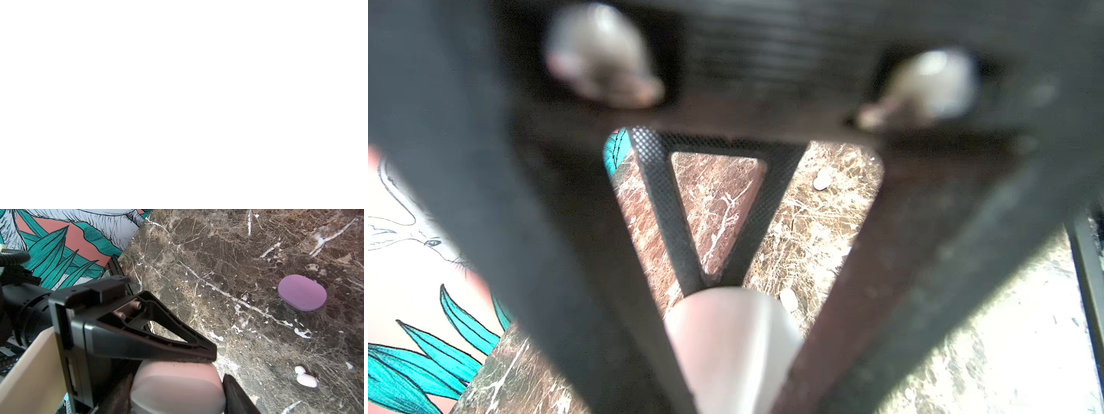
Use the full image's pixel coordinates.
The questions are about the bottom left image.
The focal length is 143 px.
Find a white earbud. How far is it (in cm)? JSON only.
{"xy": [306, 379], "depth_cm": 19.9}
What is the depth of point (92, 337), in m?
0.080
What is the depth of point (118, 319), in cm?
8.7
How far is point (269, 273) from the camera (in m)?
0.265
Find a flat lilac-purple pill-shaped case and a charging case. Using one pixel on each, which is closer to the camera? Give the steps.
Flat lilac-purple pill-shaped case: at (302, 295), depth ~ 21.1 cm
Charging case: at (176, 389), depth ~ 8.4 cm
Depths: 8.4 < 21.1
Closer: charging case
